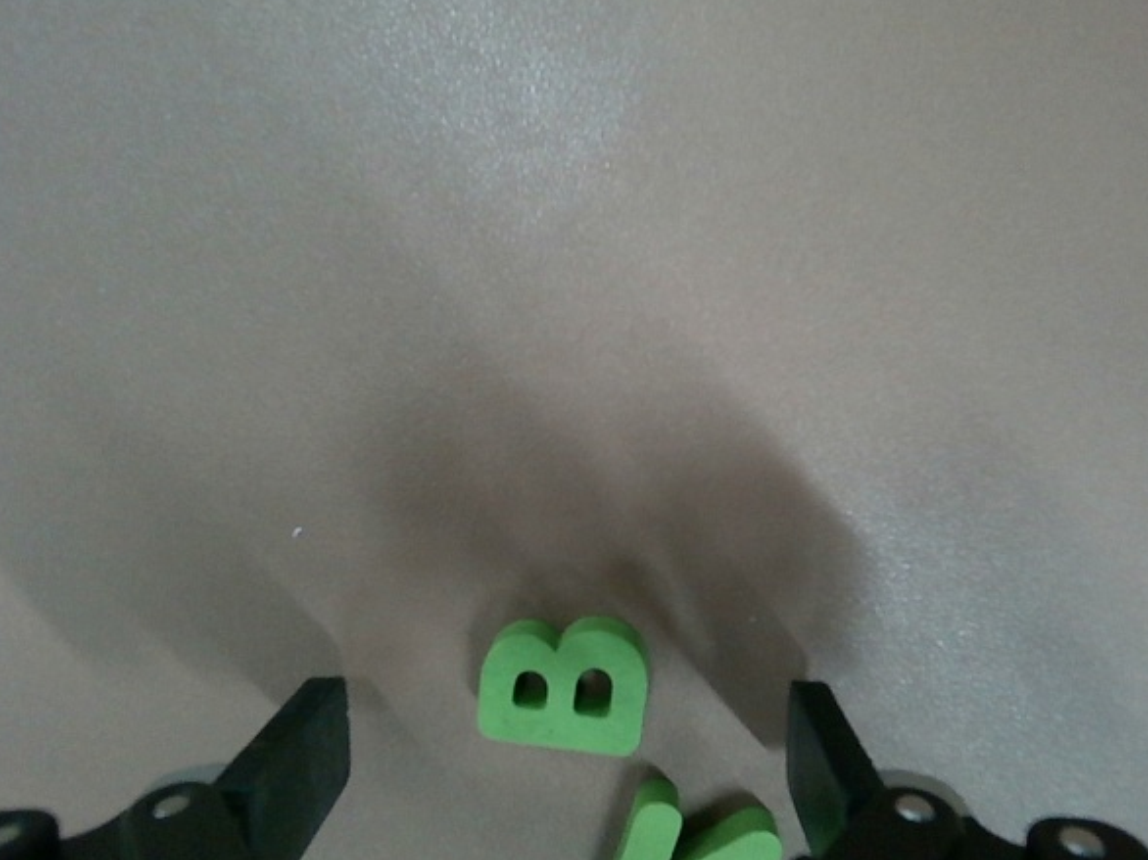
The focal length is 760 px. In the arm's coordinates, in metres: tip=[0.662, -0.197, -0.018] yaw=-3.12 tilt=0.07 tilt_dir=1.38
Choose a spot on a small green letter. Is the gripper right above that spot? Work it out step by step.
Small green letter: pixel (573, 688)
Going straight down, the gripper lands at: (567, 724)
Offset right in the picture ≈ 0.002 m
Offset up in the picture ≈ 0.019 m
Picture right, in the arm's axes = (cos(yaw), sin(yaw)) = (cos(-3.12), sin(-3.12)) = (-1.000, -0.022)
Picture up, in the arm's axes = (-sin(yaw), cos(yaw)) = (0.022, -1.000)
Move = offset right × picture right + offset up × picture up = 0.002 × (-1.000, -0.022) + 0.019 × (0.022, -1.000) = (-0.002, -0.019) m
New position = tip + move = (0.662, -0.197) + (-0.002, -0.019) = (0.660, -0.216) m
Distance to move = √((-0.002)² + (-0.019)²) = 0.019 m
Lined up (within 0.02 m)? 0.019 < 0.02, so yes
